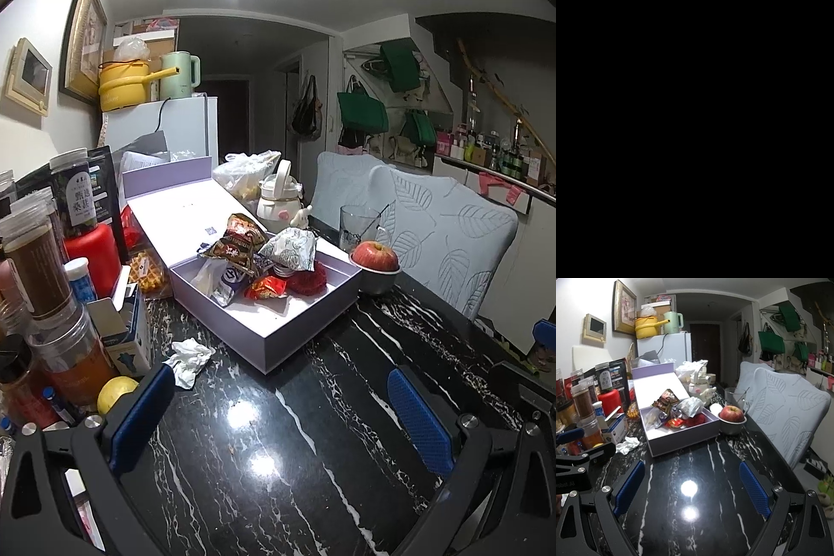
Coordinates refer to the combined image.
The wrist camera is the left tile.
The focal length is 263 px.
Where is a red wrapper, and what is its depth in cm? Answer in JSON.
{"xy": [265, 286], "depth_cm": 39.5}
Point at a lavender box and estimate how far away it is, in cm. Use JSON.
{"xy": [280, 337], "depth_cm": 29.4}
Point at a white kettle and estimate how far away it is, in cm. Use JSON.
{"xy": [278, 197], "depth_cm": 50.9}
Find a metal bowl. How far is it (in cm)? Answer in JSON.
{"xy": [375, 281], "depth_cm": 41.0}
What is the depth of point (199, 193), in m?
0.532
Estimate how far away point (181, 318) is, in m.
0.384
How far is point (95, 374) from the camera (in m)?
0.221
